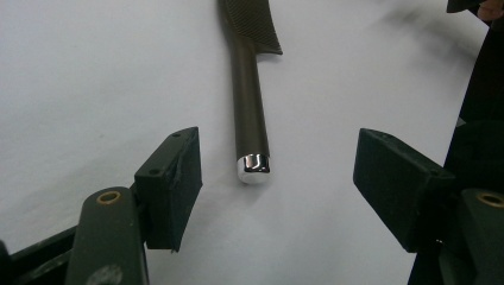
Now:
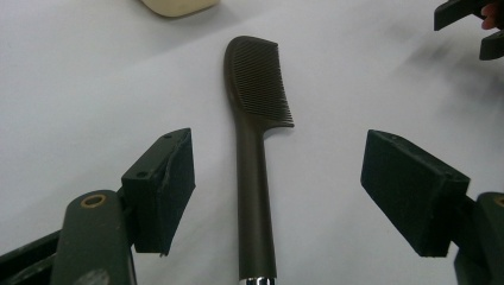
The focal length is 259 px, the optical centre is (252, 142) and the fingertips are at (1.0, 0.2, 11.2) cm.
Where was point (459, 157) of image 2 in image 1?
[423, 110]
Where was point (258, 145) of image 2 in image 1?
[252, 63]
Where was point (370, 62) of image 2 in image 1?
[350, 14]
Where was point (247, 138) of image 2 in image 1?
[242, 55]
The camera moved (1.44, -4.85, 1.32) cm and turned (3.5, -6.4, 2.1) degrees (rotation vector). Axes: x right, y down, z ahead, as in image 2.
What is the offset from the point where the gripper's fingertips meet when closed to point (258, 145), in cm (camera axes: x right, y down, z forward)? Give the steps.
In image 1: (252, 63)
Lens distortion: small
Corrected for the turn = (252, 63) rotated by (-3.5, 6.4, -2.1) degrees = (278, 79)
Disparity in y = 79 - 145 = -66 px
Pixels from centre = 79 - 142 = -63 px
Depth = (focal length * move down - pixels from centre * move ahead) / disparity = (259 * (-4.85) - (-63) * 1.32) / (-66) = (-1256.15 - (-83.16)) / (-66) = -1172.99 / (-66) = 17.8 cm
Right of the camera = (x - centre x) * depth / focal length = (258 - 252) * 17.8 / 259 = 0.4 cm
Down from the camera = (y - centre y) * depth / focal length = (145 - 142) * 17.8 / 259 = 0.2 cm
From the fingertips = (right, down, depth) - fingertips = (0.4, 0.2, 17.8) - (1.0, 0.2, 11.2) = (-0.6, 0.0, 6.6) cm
Between the fingers? no
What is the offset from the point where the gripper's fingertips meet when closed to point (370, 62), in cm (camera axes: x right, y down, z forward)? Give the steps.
In image 1: (350, 14)
Lens distortion: small
Corrected for the turn = (350, 14) rotated by (-3.5, 6.4, -2.1) degrees = (377, 23)
Disparity in y = 23 - 62 = -39 px
Pixels from centre = 23 - 142 = -119 px
Depth = (focal length * move down - pixels from centre * move ahead) / disparity = (259 * (-4.85) - (-119) * 1.32) / (-39) = (-1256.15 - (-157.08)) / (-39) = -1099.07 / (-39) = 28.2 cm
Right of the camera: about 13.0 cm
Down from the camera: about -8.8 cm
From the fingertips = (right, down, depth) - fingertips = (13.0, -8.8, 28.2) - (1.0, 0.2, 11.2) = (12.0, -9.0, 17.0) cm
Between the fingers? no
